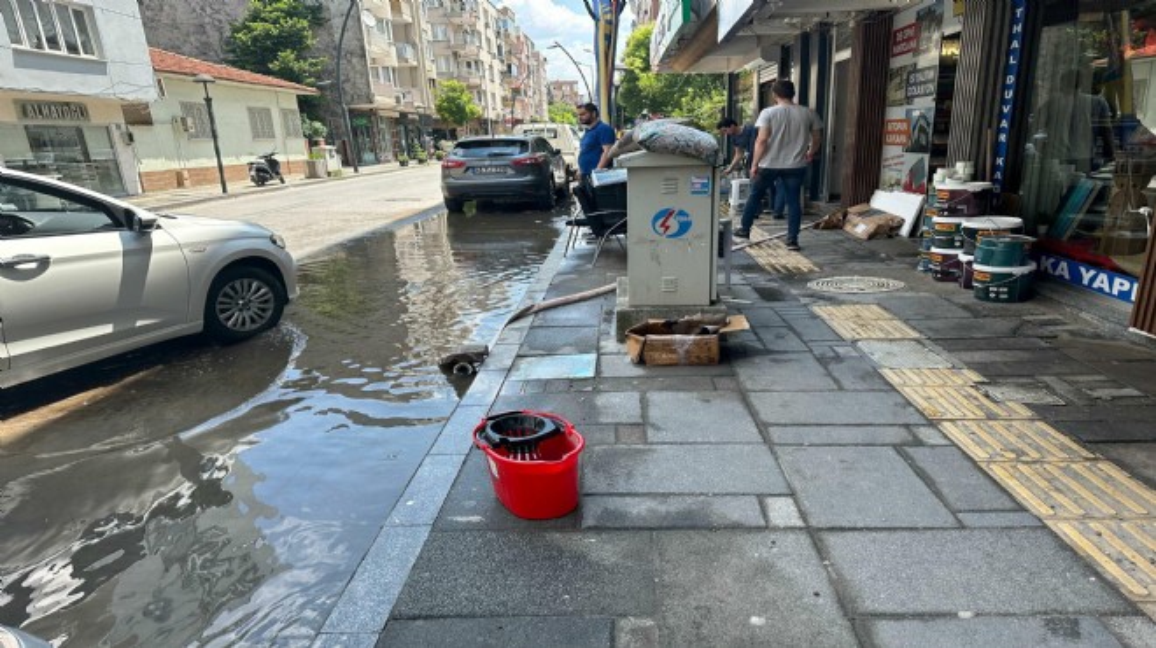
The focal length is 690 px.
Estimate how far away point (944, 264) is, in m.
6.316
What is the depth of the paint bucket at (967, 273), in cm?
601.8
